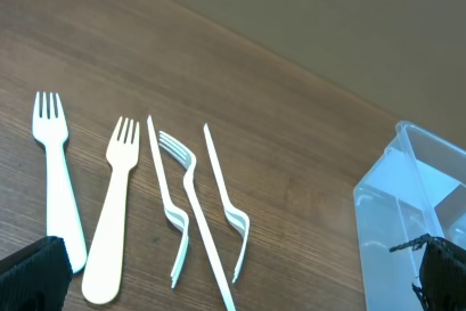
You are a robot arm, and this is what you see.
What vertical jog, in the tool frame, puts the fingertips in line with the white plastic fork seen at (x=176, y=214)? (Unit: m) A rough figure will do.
0.12 m down

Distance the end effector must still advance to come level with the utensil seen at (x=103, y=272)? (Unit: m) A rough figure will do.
0.10 m

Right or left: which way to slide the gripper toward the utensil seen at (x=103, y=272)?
left

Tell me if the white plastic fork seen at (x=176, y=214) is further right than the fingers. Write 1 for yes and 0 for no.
0

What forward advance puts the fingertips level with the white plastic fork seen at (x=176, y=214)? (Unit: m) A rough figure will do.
0.16 m

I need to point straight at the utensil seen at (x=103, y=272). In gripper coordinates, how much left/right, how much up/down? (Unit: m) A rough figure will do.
0.09 m left; 0.12 m down

